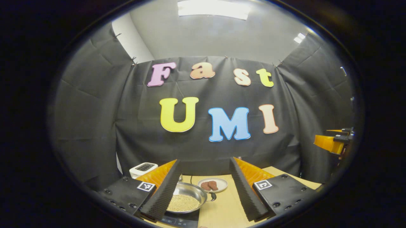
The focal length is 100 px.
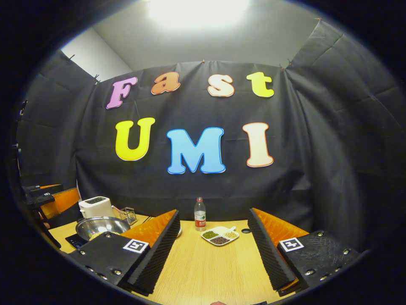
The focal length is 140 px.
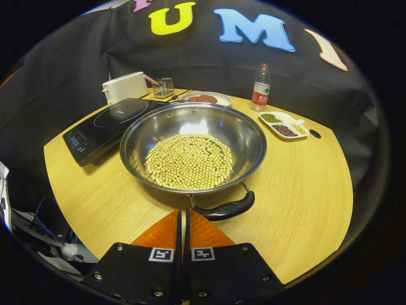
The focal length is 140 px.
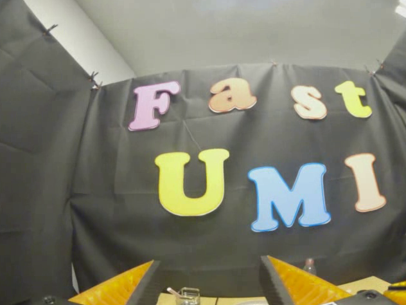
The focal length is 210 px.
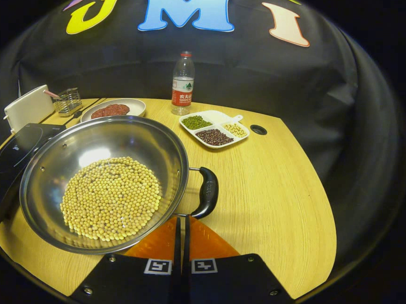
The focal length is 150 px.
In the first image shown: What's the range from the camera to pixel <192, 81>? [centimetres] Approximately 102.7 cm
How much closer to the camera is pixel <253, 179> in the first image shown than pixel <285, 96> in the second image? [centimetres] 71.5 cm
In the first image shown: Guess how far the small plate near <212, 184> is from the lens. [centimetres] Approximately 55.7 cm
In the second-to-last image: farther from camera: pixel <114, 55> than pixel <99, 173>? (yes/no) Yes
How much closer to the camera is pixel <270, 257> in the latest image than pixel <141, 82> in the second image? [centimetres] 75.2 cm
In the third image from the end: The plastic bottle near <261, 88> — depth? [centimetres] Approximately 41.6 cm
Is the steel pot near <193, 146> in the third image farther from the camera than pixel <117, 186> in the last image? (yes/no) Yes
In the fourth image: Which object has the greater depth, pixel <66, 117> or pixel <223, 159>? Pixel <66, 117>
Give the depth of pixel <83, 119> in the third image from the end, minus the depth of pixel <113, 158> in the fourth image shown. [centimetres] -64.6 cm
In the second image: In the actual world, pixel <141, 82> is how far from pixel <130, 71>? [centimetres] Approximately 244.3 cm
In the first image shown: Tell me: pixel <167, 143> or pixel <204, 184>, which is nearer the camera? Pixel <204, 184>
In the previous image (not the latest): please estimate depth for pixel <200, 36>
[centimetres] Approximately 265.4 cm
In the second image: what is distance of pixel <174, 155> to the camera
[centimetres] Approximately 80.8 cm
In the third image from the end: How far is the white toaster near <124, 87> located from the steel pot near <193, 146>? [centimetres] Approximately 50.0 cm
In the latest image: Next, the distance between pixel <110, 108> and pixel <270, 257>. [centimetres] Approximately 56.6 cm
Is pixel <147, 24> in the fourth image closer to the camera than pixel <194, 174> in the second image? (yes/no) No
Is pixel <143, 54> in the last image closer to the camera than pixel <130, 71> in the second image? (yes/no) Yes
